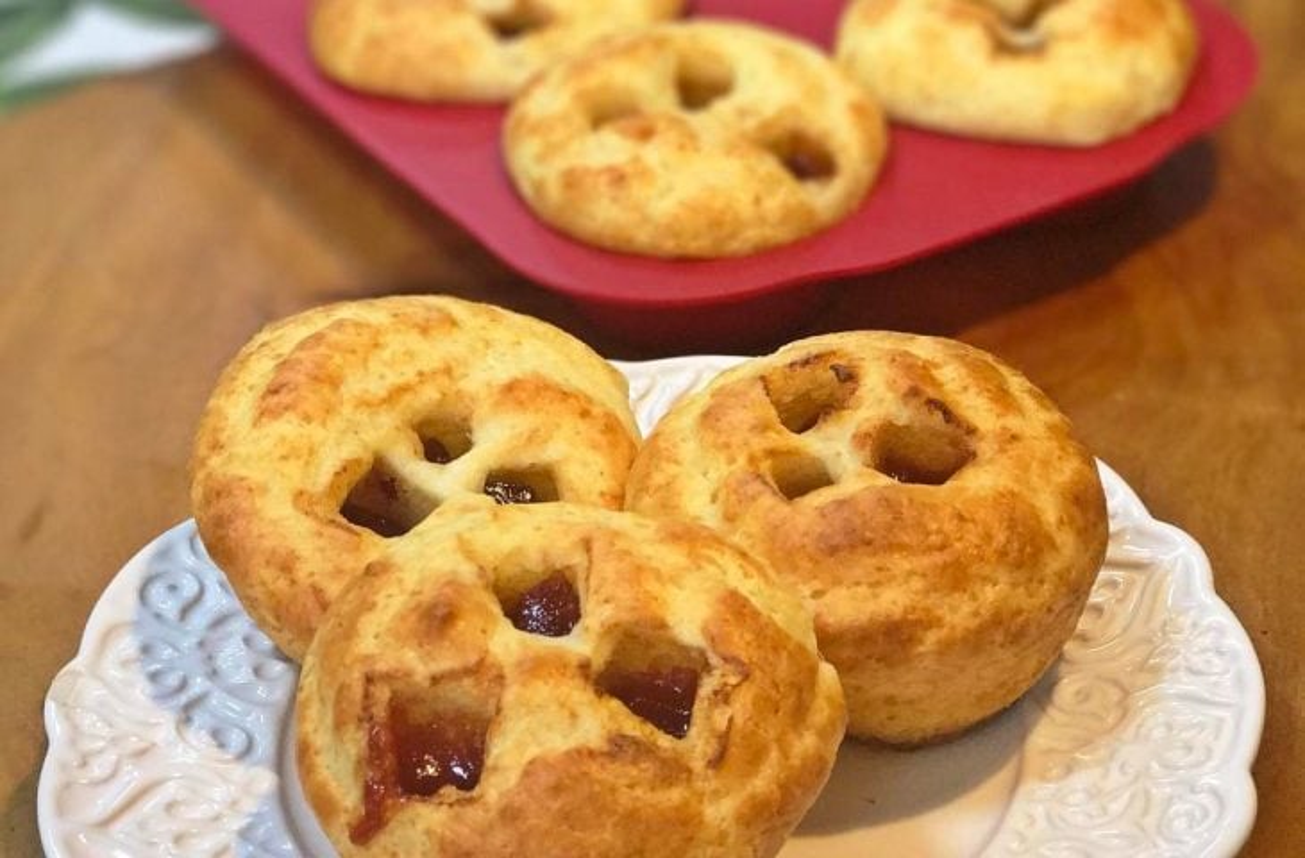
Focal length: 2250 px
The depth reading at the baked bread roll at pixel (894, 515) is 35 centimetres.
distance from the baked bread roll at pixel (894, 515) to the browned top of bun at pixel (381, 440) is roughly 9 centimetres
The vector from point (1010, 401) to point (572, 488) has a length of 7 centimetres.
